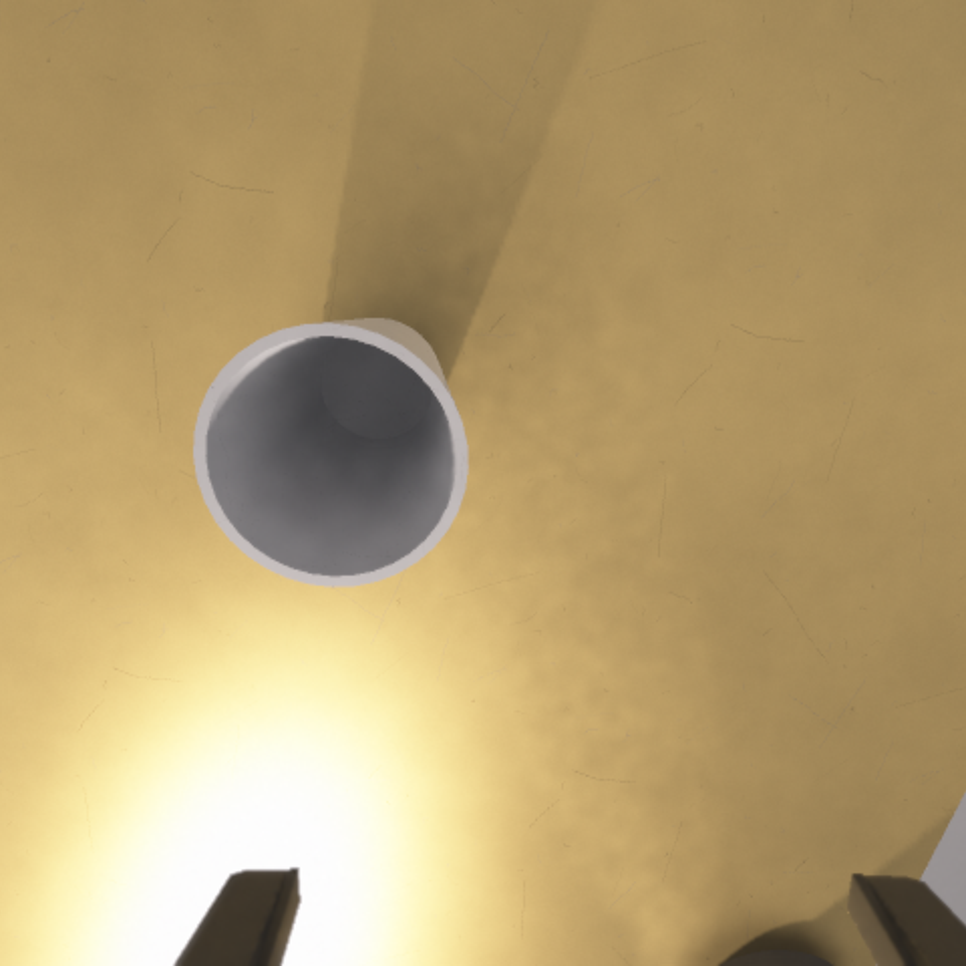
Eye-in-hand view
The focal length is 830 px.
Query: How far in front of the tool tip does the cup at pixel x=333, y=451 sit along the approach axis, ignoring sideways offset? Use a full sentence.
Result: In the pointing direction, the distance still to close between the jaws and the cup at pixel x=333, y=451 is 19.6 centimeters.
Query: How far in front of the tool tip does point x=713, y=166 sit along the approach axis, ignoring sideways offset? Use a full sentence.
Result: In the pointing direction, the distance still to close between the jaws and point x=713, y=166 is 22.5 centimeters.
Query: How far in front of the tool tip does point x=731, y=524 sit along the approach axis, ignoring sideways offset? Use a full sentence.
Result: In the pointing direction, the distance still to close between the jaws and point x=731, y=524 is 23.0 centimeters.
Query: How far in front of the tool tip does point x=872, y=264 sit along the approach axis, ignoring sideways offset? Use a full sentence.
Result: In the pointing direction, the distance still to close between the jaws and point x=872, y=264 is 22.8 centimeters.
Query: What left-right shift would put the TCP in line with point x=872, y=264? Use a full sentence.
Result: The lateral move that lines the hand up with point x=872, y=264 is 12.6 centimeters right.
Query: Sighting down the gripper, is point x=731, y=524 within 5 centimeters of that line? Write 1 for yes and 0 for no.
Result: 0
